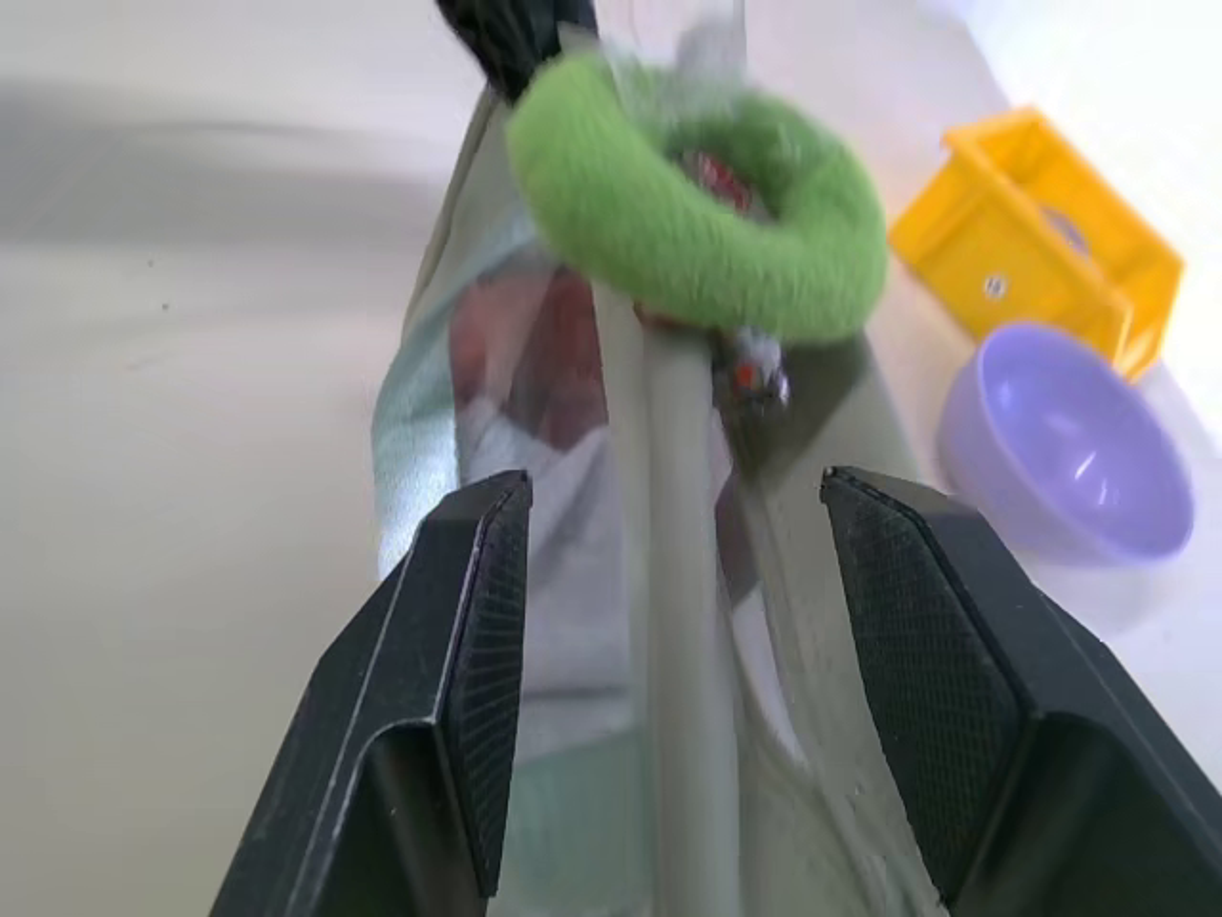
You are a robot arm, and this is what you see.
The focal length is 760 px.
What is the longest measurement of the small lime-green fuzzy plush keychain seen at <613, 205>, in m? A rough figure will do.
0.06

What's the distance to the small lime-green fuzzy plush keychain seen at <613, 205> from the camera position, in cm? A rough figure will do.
10

